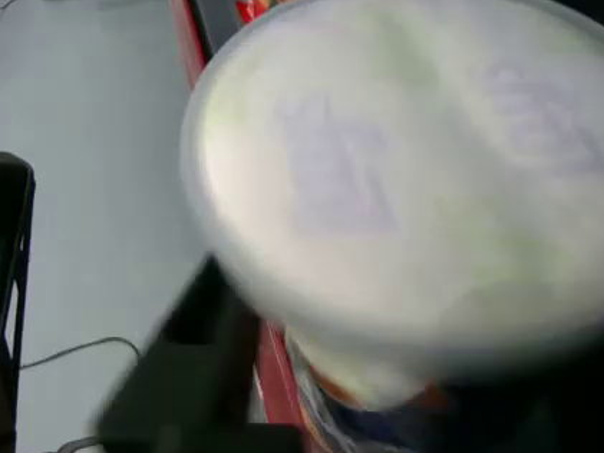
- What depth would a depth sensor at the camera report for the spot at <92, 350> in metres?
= 1.38
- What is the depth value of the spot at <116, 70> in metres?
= 2.05
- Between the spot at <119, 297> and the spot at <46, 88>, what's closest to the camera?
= spot at <119, 297>
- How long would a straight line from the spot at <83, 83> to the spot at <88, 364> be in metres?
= 1.23
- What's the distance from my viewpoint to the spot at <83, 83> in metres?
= 2.05
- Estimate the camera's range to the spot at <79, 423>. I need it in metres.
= 1.27
